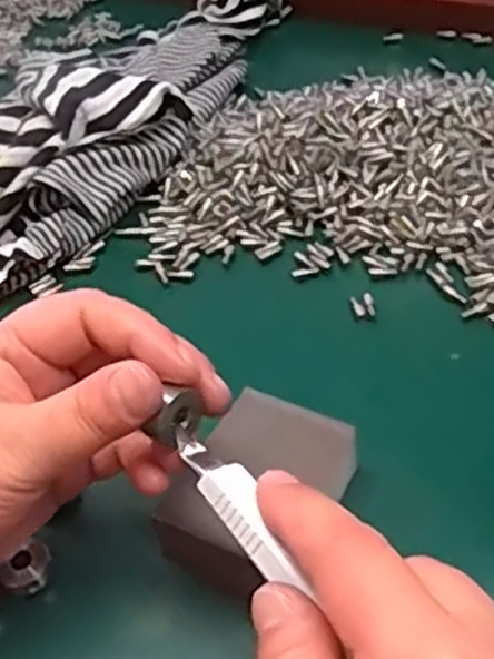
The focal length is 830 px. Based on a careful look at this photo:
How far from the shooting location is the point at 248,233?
44.0 cm

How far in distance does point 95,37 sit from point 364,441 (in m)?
0.417

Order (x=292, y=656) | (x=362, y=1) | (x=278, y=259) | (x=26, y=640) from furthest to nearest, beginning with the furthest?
(x=362, y=1) > (x=278, y=259) > (x=26, y=640) > (x=292, y=656)

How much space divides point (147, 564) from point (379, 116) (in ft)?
0.944

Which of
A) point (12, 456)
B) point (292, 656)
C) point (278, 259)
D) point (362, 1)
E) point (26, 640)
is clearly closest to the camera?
point (292, 656)

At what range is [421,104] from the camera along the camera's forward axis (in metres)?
0.479

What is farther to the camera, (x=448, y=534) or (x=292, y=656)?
(x=448, y=534)

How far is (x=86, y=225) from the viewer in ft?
1.446

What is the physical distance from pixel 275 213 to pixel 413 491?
181mm

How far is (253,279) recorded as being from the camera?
1.391 feet

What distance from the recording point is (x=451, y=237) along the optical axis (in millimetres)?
415

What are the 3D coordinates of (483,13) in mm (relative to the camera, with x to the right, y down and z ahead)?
(163, -217, 574)

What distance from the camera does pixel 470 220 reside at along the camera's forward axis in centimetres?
41.6

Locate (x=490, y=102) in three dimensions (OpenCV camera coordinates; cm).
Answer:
(14.0, -13.0, 47.7)

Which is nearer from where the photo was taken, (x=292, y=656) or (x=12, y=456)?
(x=292, y=656)

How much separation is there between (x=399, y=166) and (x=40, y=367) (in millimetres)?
251

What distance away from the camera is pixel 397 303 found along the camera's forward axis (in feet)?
1.312

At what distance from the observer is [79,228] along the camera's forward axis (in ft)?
1.430

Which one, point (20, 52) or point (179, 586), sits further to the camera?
point (20, 52)

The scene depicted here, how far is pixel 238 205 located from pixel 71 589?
22.5 cm

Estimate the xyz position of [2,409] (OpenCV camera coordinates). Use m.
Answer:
(-0.074, 0.024, 0.253)

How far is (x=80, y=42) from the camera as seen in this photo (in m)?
0.614

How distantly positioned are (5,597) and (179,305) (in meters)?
0.166
